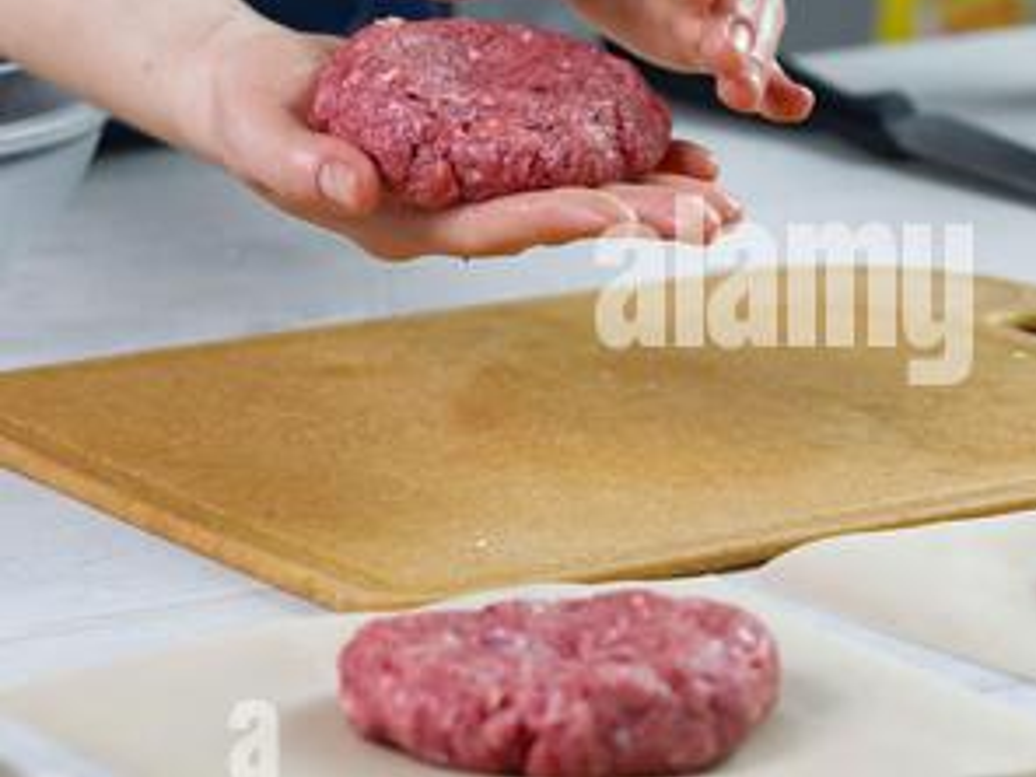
Let me check the distance from the kitchen knife located at (995, 162) to the raw ground beef patty located at (565, 684). (in feet) 2.0 feet
What's the straight distance from the surface at (159, 537) over to the surface at (309, 103), in feet? 0.5 feet
Which of these two is further from the camera: the kitchen knife, the raw ground beef patty located at (565, 684)? the kitchen knife
Need depth of the surface at (124, 635) from the camera. (in feet) 4.5 feet
